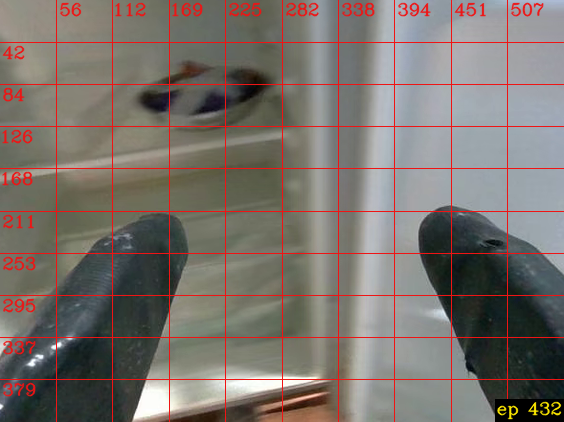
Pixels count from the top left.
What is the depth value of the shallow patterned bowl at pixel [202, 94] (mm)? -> It's roughly 476 mm from the lens.
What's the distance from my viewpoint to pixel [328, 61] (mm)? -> That's 305 mm.
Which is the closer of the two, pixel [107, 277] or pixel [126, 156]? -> Should be pixel [107, 277].
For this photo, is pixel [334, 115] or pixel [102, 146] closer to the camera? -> I'd say pixel [334, 115].
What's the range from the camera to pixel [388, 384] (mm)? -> 415 mm from the camera.
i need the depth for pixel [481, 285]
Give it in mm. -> Looks like 76 mm.
